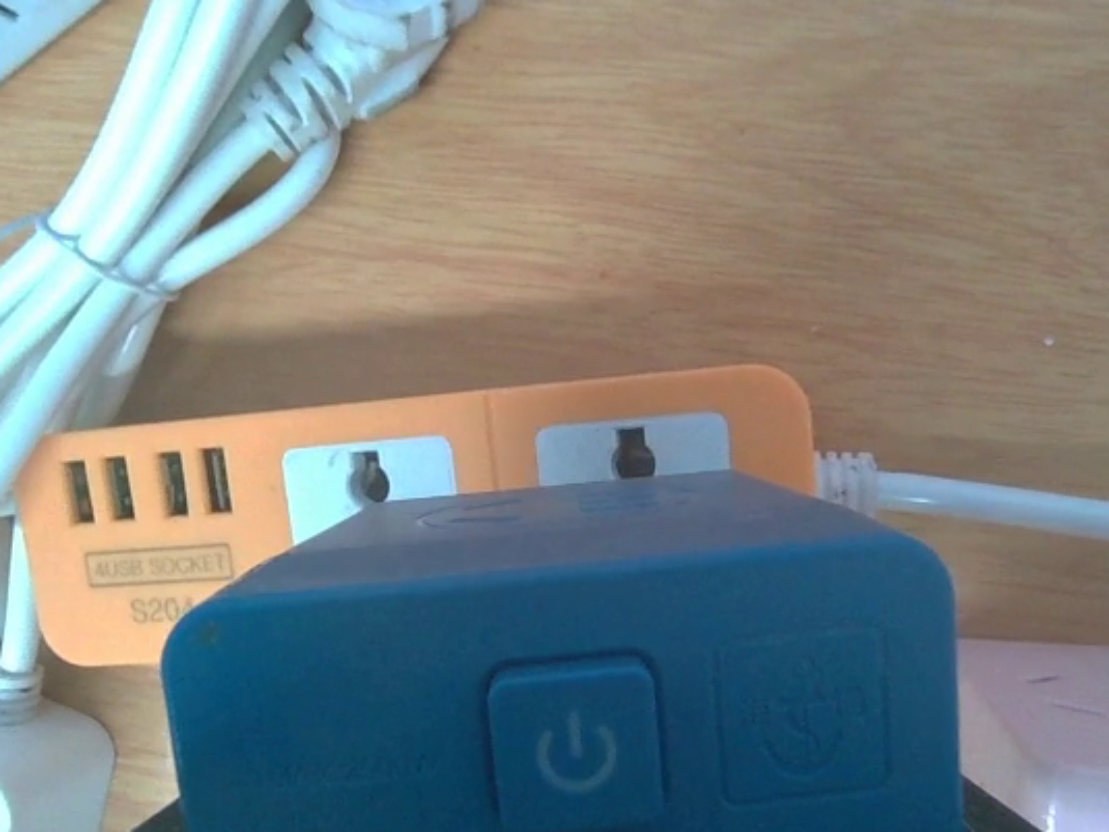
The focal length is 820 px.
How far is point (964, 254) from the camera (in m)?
0.157
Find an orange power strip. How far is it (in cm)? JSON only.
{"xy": [146, 517], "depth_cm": 16.0}
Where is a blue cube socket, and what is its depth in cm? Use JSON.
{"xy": [614, 737], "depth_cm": 5.8}
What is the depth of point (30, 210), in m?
0.191
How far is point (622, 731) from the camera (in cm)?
5.8
